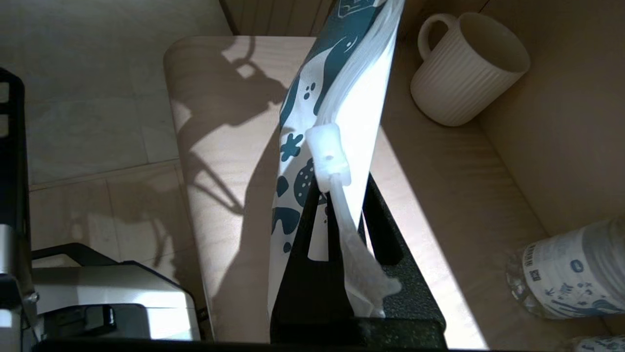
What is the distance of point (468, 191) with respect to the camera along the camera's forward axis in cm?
34.4

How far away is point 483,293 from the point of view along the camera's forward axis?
0.28m

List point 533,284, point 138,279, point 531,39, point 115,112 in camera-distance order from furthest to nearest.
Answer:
point 115,112 > point 138,279 > point 531,39 > point 533,284

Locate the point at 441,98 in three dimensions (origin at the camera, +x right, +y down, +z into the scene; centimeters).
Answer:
(14.7, -9.0, 36.0)

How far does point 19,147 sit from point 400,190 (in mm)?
466

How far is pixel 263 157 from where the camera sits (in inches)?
11.86

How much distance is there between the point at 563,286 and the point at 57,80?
5.133ft

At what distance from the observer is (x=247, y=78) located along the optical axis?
0.34 metres

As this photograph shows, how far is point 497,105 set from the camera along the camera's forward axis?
0.38 metres

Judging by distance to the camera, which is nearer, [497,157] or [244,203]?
[244,203]

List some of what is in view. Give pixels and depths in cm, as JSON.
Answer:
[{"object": "bag", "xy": [302, 112], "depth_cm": 15.4}]

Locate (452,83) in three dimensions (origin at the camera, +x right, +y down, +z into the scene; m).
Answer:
(0.153, -0.102, 0.344)

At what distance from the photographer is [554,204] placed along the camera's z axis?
0.33 m

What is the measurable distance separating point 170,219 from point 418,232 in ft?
3.11

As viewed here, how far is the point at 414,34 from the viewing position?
453 millimetres

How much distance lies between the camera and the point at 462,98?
13.72 inches

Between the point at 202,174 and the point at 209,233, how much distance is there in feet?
0.19

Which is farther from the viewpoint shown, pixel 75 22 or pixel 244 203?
pixel 75 22
